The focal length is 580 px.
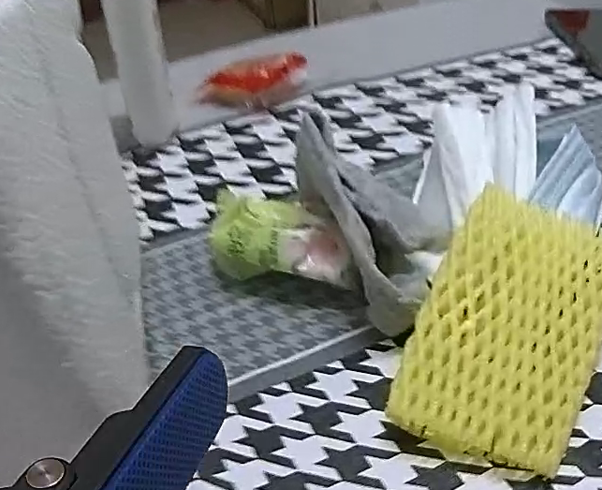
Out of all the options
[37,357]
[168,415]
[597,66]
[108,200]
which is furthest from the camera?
[597,66]

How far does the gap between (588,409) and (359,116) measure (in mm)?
270

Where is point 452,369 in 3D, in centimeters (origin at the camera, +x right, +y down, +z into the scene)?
(5.3, 4.6, 20.1)

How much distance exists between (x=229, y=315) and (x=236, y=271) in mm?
22

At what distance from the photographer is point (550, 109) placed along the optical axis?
382 millimetres

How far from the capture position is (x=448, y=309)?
213mm

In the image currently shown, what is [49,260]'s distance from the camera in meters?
0.153

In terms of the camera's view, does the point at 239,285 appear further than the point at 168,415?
Yes

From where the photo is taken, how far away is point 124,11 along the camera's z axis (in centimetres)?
34.9

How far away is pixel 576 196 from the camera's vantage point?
0.257m

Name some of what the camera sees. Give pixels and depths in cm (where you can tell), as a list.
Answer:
- pump bottle (132,36): 36.0 cm
- grey sock (357,223): 23.3 cm
- yellow foam net (506,326)
- green packet (254,237): 26.5 cm

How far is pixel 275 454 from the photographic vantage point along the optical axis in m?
0.211

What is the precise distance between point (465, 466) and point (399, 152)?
21.9cm

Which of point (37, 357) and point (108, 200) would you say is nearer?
point (37, 357)

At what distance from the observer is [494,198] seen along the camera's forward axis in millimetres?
234

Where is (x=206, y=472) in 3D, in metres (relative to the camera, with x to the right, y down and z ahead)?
(-0.040, 0.086, 0.209)

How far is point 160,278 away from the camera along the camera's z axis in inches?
11.79

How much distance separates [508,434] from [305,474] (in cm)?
7.5
